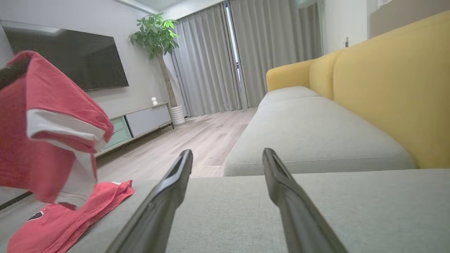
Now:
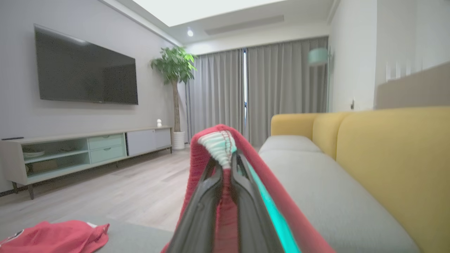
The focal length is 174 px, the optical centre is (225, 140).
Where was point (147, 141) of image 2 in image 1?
[147, 121]
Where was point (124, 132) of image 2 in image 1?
[123, 115]
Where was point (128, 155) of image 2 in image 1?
[133, 137]
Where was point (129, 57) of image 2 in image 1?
[106, 37]
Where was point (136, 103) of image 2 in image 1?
[127, 84]
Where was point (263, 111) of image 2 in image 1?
[257, 69]
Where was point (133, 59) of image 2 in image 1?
[112, 38]
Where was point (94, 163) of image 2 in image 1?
[103, 149]
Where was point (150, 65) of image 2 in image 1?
[130, 41]
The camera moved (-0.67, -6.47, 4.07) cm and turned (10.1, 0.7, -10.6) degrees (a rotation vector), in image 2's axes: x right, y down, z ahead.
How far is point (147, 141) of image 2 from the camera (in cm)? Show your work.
Same point in image 1: (147, 121)
Lens distortion: small
Without the rotation = (147, 121) rotated by (-10.1, -0.7, 10.6) degrees = (147, 137)
Shift in y = 137 - 141 = -4 px, too small to triangulate
Depth by eye ≈ 251.4 cm
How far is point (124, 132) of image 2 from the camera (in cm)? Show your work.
Same point in image 1: (123, 115)
Lens distortion: small
Without the rotation = (123, 115) rotated by (-10.1, -0.7, 10.6) degrees = (126, 127)
Shift in y = 127 - 132 = -5 px, too small to triangulate
Depth by eye ≈ 215.8 cm
